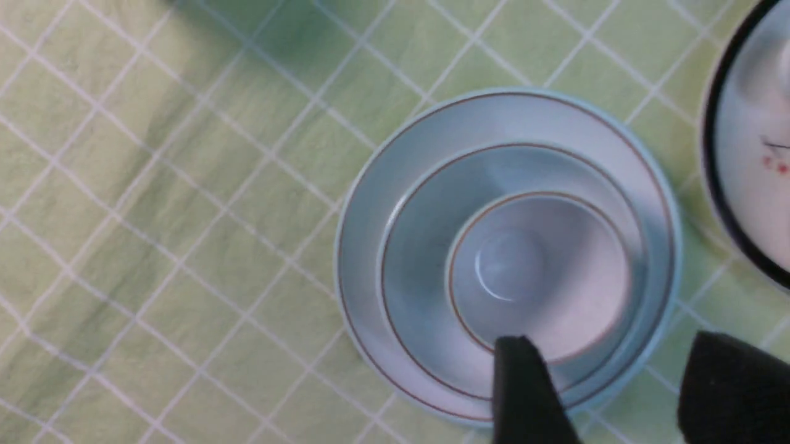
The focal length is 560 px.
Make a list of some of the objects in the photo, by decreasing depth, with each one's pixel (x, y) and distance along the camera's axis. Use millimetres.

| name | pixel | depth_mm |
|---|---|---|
| white plate | [744, 152] | 293 |
| white plate | [447, 130] | 292 |
| white plate | [420, 234] | 275 |

